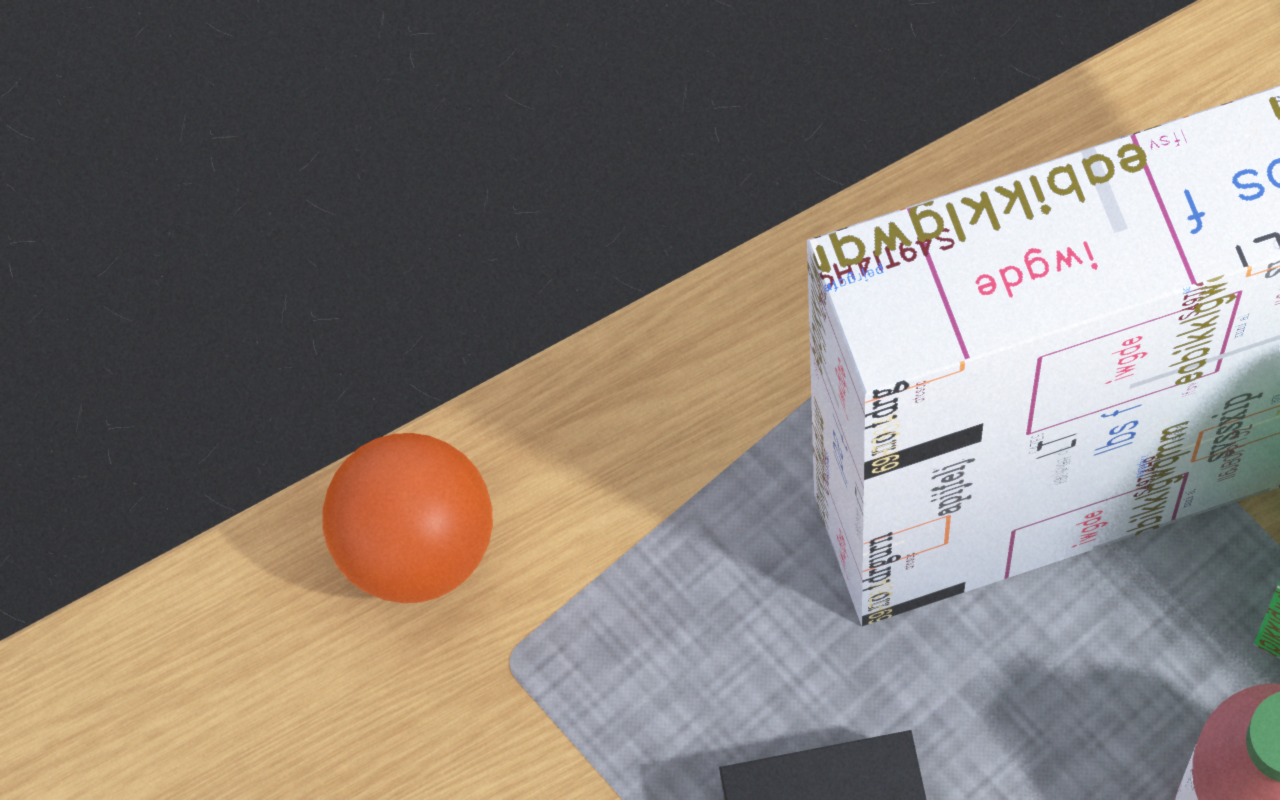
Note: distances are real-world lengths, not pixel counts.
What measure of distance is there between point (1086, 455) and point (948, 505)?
5.3cm

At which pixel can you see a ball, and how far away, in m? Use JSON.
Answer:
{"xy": [407, 518], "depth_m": 1.325}

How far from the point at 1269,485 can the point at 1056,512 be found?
11.1 centimetres

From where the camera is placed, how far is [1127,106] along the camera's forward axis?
56.51 inches

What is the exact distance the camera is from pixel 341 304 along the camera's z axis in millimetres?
2279

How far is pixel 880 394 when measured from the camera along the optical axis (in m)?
1.114

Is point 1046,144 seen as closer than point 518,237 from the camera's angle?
Yes

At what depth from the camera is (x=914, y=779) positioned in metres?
1.304

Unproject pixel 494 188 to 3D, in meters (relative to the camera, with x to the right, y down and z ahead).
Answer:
(-0.097, -0.140, 2.301)

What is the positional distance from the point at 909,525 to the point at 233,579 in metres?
0.292

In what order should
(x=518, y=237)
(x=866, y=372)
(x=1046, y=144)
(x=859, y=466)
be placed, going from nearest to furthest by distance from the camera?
(x=866, y=372), (x=859, y=466), (x=1046, y=144), (x=518, y=237)

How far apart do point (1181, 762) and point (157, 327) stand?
3.588 feet

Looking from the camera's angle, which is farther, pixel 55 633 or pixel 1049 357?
pixel 55 633

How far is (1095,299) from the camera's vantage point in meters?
1.116

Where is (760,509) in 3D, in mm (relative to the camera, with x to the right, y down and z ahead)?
(48, 44, 1385)

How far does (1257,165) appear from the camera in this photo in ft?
3.702

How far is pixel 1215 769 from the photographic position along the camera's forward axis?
1226 mm

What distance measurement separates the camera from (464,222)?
7.526ft
